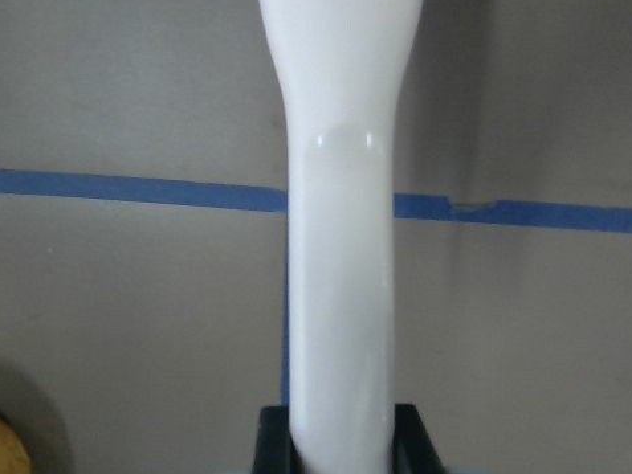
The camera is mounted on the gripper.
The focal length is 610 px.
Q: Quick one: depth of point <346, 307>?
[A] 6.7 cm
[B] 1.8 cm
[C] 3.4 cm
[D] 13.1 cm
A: D
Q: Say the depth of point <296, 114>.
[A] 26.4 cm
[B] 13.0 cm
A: B
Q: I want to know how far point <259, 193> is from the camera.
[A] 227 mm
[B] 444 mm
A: A
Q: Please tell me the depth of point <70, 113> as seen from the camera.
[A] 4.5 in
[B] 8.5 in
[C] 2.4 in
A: B
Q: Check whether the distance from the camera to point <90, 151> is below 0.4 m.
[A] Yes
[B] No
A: A
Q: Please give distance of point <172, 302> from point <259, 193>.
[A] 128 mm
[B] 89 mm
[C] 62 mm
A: C
